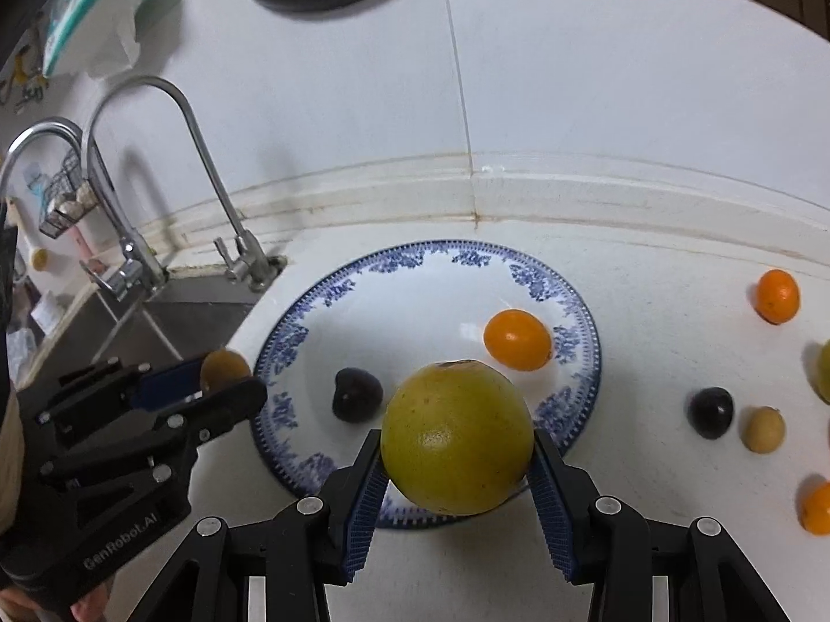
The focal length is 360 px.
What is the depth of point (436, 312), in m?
0.239
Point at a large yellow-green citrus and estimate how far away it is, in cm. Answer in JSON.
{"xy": [457, 445], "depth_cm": 8.7}
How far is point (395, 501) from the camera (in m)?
0.149
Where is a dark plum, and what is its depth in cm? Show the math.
Pixel: (356, 395)
Edge pixels: (355, 423), (361, 369)
Apparent size = √((361 − 355)² + (423 − 369)²) = 54 px
True size ≈ 2.9 cm
Depth = focal length × true size ÷ apparent size = 360 × 2.9 ÷ 54 = 19.3 cm
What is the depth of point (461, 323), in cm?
22.9
